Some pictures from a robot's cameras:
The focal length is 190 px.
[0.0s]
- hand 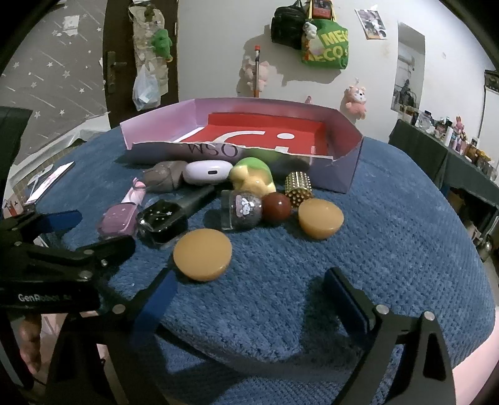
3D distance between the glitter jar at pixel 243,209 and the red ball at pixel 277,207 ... 27 millimeters.
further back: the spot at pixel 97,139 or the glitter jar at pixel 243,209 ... The spot at pixel 97,139.
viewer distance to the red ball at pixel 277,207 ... 146 millimeters.
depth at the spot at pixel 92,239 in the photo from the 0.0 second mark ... 137 millimeters.
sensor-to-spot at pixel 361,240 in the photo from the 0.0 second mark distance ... 143 millimeters.
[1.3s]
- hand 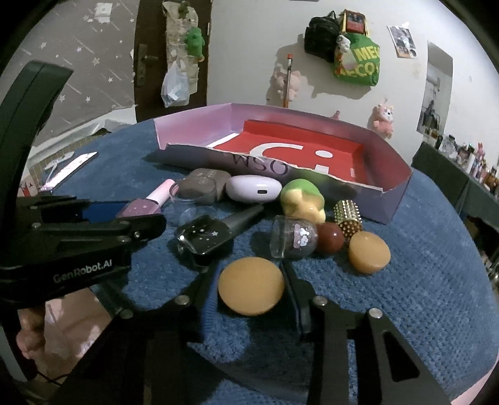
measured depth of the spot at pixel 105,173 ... 242 millimeters.
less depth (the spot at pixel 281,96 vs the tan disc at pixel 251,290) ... The tan disc at pixel 251,290.
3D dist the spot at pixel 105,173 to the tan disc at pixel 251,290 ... 298 millimeters.
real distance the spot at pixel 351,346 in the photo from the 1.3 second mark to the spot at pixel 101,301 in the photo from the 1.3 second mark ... 169 millimeters.
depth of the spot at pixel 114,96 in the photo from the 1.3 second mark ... 568 millimeters.
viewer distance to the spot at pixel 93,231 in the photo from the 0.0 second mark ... 144 millimeters.
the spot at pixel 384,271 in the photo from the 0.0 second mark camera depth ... 118 millimeters.
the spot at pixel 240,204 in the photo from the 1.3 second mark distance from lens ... 188 millimeters.
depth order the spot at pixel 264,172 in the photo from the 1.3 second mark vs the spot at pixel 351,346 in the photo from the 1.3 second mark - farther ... The spot at pixel 264,172 in the photo from the 1.3 second mark.
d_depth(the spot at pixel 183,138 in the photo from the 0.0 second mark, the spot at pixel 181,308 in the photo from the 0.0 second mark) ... 235 millimeters.
